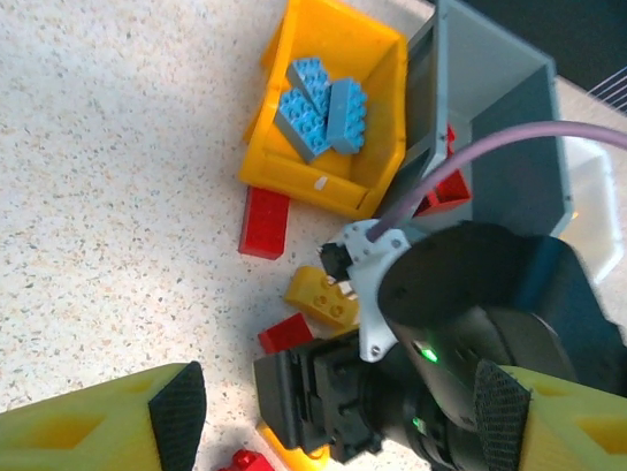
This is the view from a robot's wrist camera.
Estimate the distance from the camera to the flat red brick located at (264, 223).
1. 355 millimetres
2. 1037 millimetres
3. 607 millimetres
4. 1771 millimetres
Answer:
1. 355 millimetres
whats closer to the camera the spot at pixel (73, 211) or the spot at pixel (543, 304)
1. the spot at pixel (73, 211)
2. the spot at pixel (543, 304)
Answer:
2. the spot at pixel (543, 304)
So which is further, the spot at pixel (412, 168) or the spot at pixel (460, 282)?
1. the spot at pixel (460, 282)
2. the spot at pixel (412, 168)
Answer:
2. the spot at pixel (412, 168)
